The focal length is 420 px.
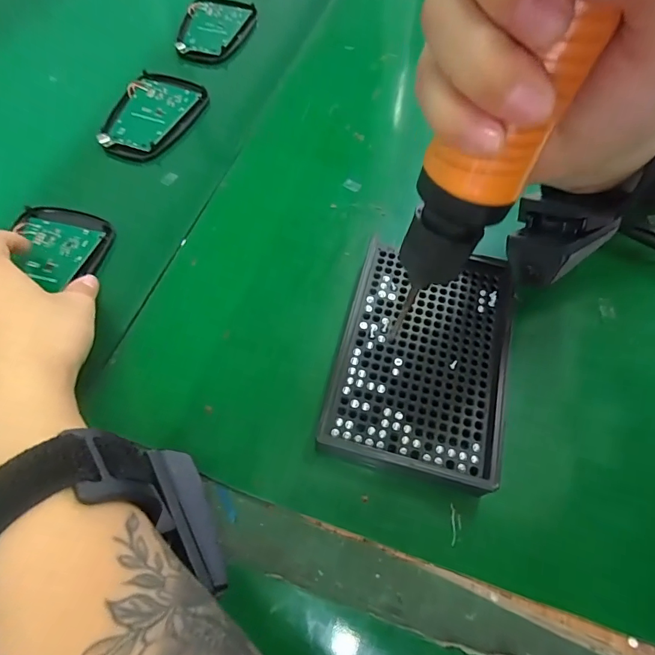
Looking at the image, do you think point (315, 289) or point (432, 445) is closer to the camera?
point (432, 445)

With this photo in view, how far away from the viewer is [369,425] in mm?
220

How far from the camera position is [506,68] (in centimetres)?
10.4

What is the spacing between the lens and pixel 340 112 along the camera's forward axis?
363 millimetres

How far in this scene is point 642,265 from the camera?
29.3 centimetres

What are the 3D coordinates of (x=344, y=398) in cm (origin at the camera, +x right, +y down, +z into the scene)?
(0.9, 3.8, 22.7)

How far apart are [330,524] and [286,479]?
32 mm

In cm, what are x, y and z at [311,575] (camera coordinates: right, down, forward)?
(-0.8, 11.8, 20.0)

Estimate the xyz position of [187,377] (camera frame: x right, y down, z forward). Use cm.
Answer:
(-8.1, 2.9, 24.3)

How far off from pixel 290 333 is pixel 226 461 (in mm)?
82

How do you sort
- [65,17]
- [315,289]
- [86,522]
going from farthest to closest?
[65,17] > [315,289] > [86,522]

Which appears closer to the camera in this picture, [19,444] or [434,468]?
[19,444]

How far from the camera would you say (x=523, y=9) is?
9.7cm

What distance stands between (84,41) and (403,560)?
3.353 feet

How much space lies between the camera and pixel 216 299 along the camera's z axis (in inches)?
10.56

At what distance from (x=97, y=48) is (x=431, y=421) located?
983 mm

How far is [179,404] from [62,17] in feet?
2.930

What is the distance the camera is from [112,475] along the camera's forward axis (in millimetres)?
141

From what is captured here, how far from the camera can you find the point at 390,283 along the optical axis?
262 mm

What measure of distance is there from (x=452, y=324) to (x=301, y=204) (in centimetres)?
14.0

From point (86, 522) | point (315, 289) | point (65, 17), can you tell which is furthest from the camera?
point (65, 17)

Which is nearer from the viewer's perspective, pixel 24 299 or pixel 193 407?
pixel 24 299

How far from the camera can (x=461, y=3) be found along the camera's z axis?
0.103 m
